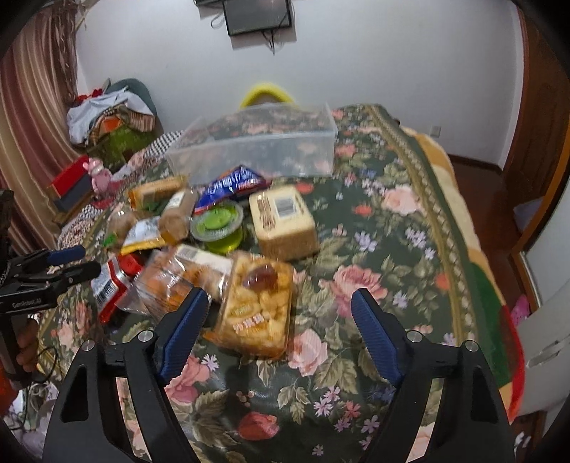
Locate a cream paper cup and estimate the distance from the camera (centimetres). This photo doesn't show any cream paper cup.
Check whether the camera can see a green jelly cup. Yes
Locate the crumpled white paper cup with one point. No crumpled white paper cup in view, so I can't say.
Check whether the camera can see a tan cake pack. Yes
Give the pixel coordinates of a floral cloth. (374, 249)
